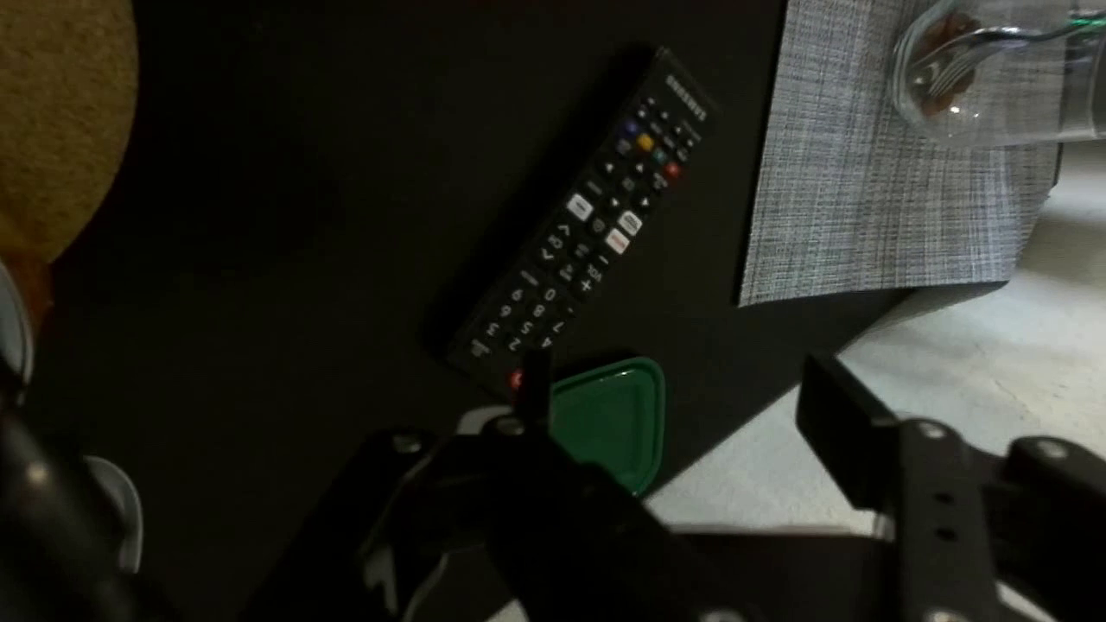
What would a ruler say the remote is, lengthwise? around 0.169 m
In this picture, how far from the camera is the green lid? around 0.329 m
